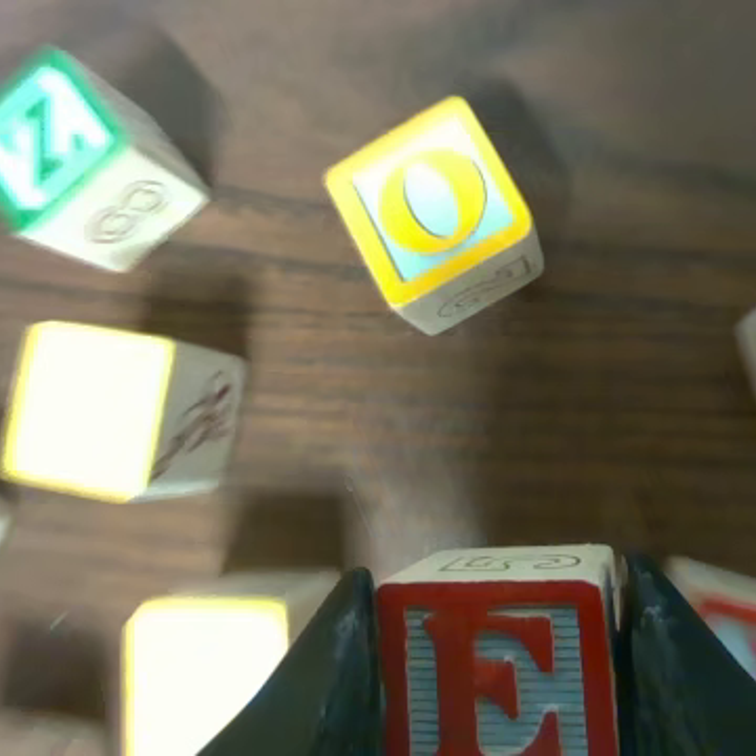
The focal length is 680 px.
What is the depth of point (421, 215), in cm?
12.1
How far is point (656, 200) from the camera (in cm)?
14.5
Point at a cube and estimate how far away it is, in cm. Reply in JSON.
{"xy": [124, 397], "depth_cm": 12.6}
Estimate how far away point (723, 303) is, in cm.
14.1
